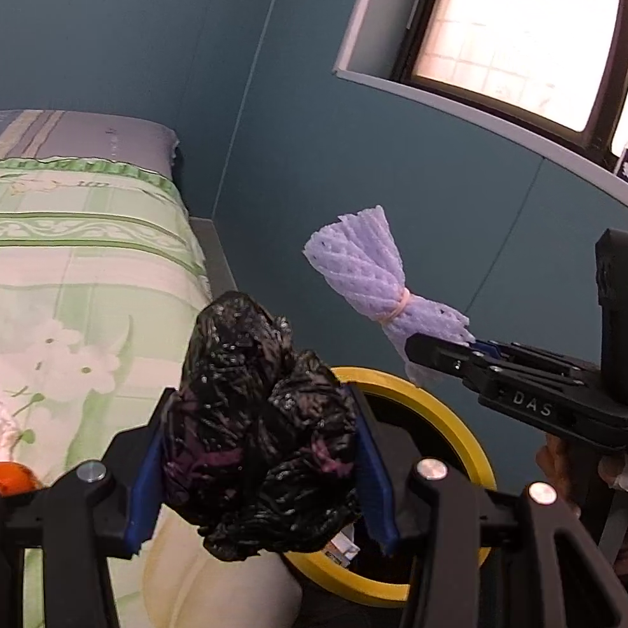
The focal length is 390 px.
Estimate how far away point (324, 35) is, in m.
0.95
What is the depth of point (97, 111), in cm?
146.1
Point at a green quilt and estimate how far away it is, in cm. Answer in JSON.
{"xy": [63, 275], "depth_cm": 46.7}
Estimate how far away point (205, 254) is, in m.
1.66
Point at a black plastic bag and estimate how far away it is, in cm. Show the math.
Pixel: (258, 422)
Opposite edges: (163, 427), (355, 425)
Size in the image = sqrt((355 - 163)^2 + (427 - 425)^2) = 192 px
True size ≈ 4.8 cm
Depth = focal length * true size / size in the image = 390 * 4.8 / 192 = 9.8 cm
